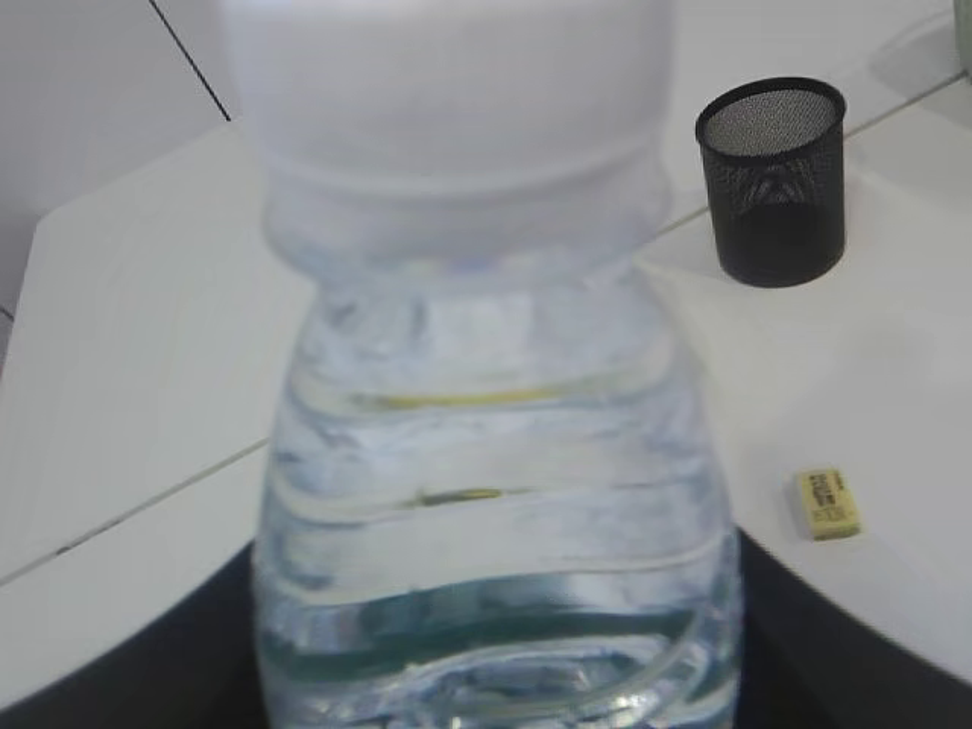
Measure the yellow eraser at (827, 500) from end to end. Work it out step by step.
Actual span ≈ 3.4 cm
Edges: (819, 469), (838, 538)
Apparent span = √((838 − 819)² + (538 − 469)²) = 72 px
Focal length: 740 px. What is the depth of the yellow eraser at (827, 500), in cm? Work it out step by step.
Depth = focal length × actual span / apparent span = 740 × 3.4 / 72 = 34.9 cm
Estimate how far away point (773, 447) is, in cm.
40.7
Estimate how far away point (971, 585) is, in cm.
32.8
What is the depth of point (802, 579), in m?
0.351
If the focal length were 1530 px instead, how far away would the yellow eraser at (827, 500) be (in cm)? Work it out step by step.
Depth = focal length × actual span / apparent span = 1530 × 3.4 / 72 = 72.2 cm
